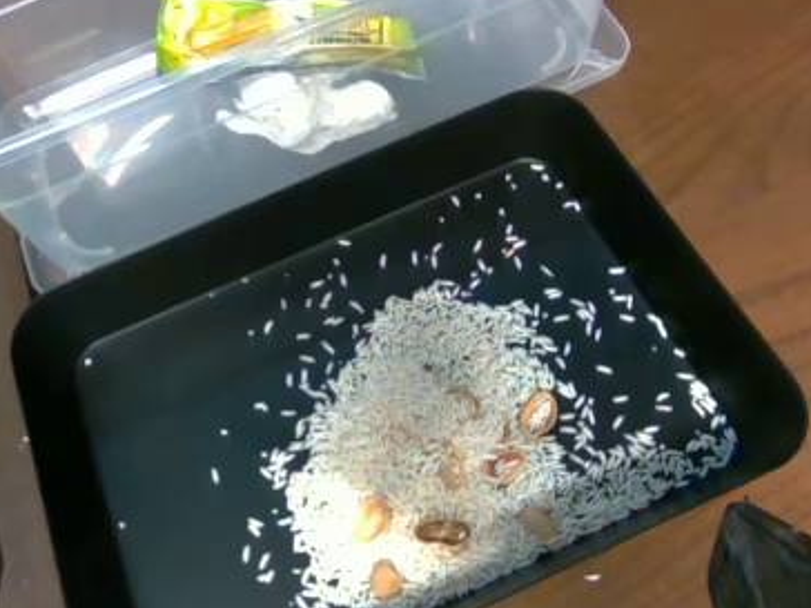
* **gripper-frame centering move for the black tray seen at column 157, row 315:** left: 8.9 cm, then down: 7.5 cm
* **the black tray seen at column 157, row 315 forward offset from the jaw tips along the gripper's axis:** 23.1 cm
